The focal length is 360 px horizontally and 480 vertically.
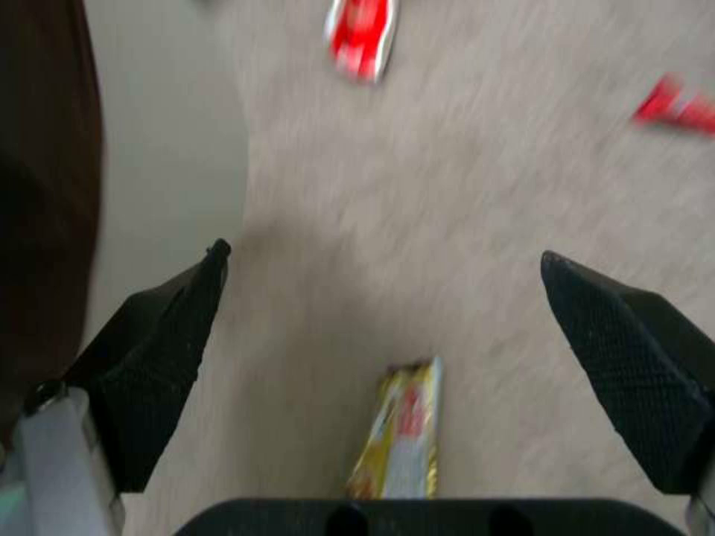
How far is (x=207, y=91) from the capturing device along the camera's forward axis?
43.9cm

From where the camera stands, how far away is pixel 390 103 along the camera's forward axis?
37.9 centimetres

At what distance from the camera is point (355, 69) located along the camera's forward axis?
41.0 cm

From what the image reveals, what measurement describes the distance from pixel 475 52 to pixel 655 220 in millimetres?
212

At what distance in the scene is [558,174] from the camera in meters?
0.309

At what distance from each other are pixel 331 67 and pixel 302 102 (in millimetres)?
51

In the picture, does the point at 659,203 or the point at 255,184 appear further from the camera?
the point at 255,184

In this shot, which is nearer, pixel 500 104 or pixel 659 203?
pixel 659 203

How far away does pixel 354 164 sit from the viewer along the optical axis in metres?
0.372

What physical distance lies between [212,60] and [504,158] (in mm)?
373

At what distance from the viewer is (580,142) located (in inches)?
12.53

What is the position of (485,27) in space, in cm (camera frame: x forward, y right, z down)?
(40.7, 14.3, -20.2)

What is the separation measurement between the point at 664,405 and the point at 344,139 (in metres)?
0.328

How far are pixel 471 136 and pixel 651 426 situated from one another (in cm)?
29.2

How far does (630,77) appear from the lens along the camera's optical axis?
13.39 inches

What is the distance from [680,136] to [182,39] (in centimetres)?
57.1

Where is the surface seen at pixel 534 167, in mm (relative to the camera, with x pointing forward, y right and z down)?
(316, 153, -65)

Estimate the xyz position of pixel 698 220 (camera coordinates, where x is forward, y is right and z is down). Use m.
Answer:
(0.274, 0.259, -0.027)

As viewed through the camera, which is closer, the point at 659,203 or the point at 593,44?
the point at 659,203

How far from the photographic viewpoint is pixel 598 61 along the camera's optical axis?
35.6 cm

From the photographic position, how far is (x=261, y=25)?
486 millimetres
